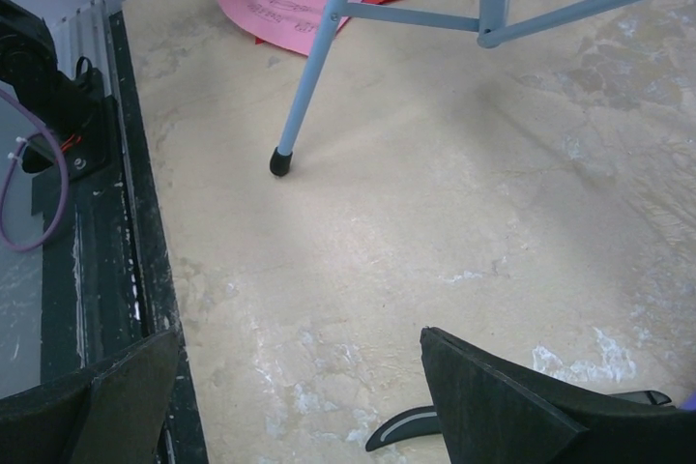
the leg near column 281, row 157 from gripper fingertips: 10.6 in
